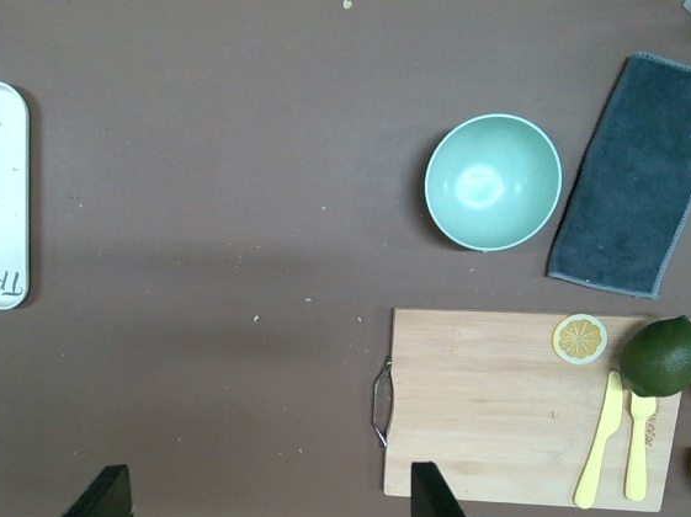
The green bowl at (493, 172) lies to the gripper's right.
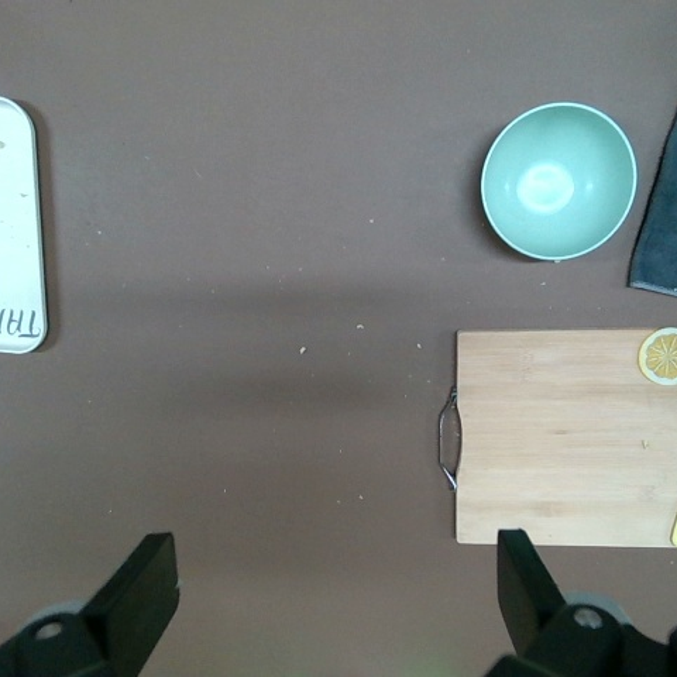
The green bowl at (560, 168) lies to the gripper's right.
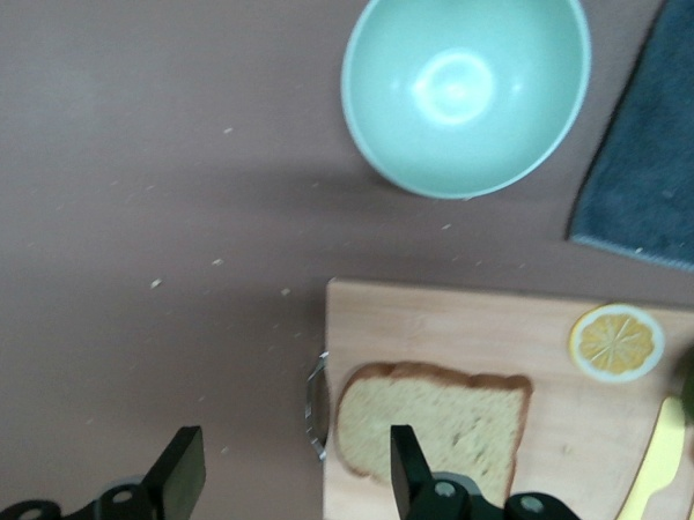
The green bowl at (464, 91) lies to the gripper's right.
